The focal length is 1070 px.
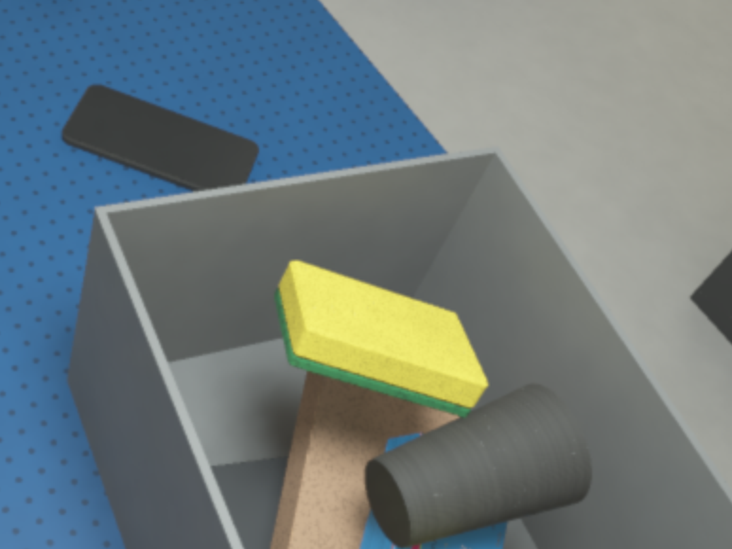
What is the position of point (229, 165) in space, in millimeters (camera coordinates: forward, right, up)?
(829, -105, 84)

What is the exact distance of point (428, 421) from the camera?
0.674m

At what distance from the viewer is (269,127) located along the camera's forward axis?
2.889 ft

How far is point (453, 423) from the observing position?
0.576 metres

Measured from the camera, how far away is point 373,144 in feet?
2.970

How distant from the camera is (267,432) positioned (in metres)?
0.696

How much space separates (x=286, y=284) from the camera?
0.579 metres

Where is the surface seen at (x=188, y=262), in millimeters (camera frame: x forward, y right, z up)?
(622, -104, 7)

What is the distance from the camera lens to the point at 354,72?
0.956m

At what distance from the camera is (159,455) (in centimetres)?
52.7

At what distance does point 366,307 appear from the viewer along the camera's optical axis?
578 millimetres
